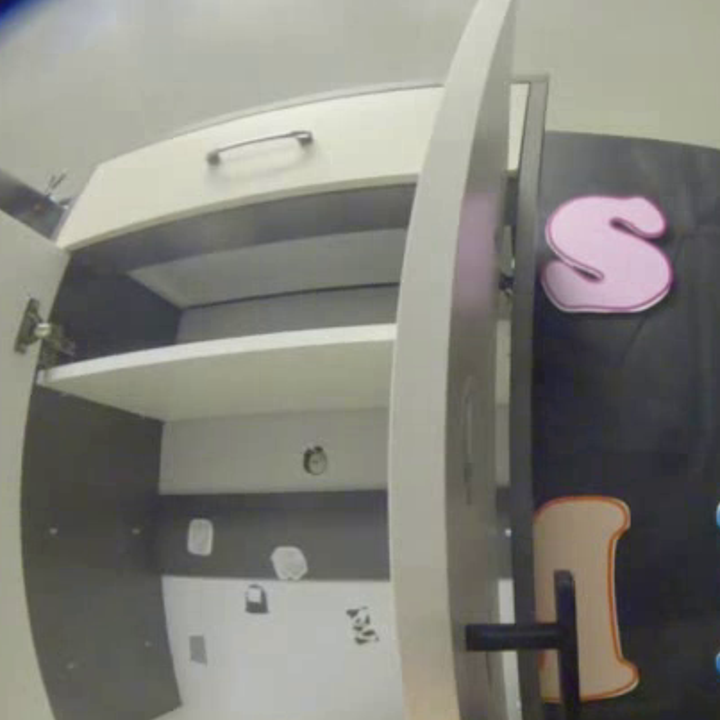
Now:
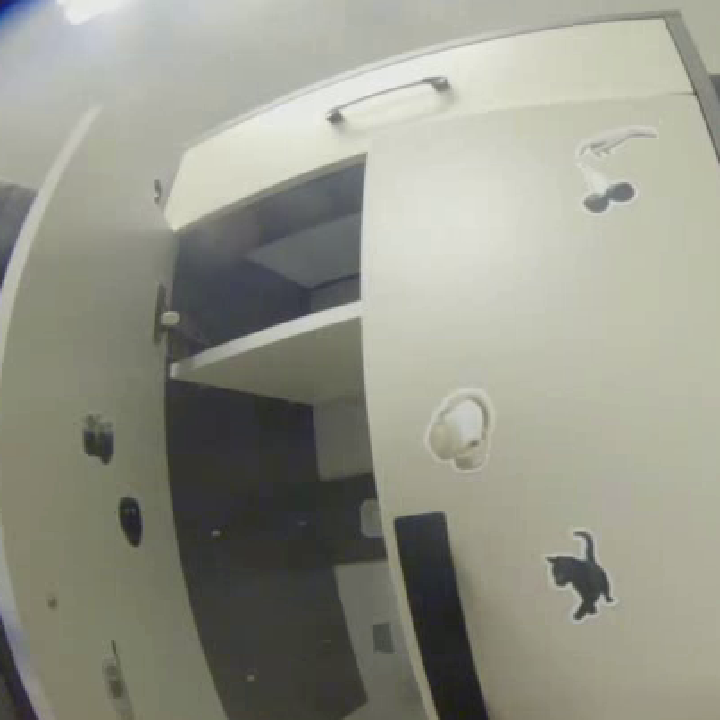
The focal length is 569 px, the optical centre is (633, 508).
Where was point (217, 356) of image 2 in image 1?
[91, 369]
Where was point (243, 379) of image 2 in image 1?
[106, 392]
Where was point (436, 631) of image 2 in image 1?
moved
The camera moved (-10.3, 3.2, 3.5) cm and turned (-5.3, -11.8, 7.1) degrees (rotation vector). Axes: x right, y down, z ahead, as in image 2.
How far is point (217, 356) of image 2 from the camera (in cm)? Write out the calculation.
In image 1: (91, 369)
Lens distortion: too large to triangulate
Estimated depth ≈ 39.0 cm
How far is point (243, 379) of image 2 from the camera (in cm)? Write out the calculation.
In image 1: (106, 392)
Lens distortion: too large to triangulate
Estimated depth ≈ 46.0 cm
